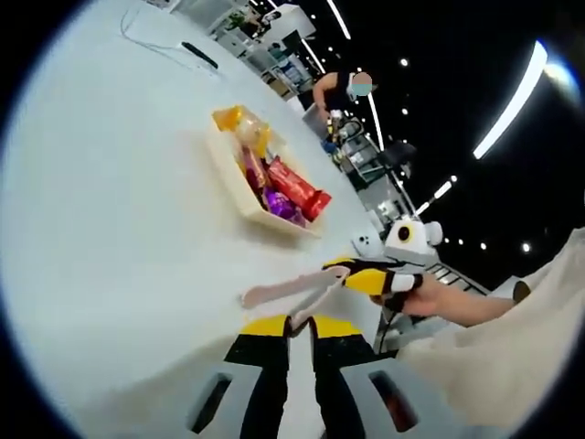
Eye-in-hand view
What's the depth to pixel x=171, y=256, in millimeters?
103 millimeters
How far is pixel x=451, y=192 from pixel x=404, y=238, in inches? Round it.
180 inches
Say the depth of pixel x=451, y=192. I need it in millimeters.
3323 millimeters
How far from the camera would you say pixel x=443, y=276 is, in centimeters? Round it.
424 centimeters
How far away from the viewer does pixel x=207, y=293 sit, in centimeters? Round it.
11 centimeters
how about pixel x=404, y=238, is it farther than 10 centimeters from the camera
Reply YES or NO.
YES
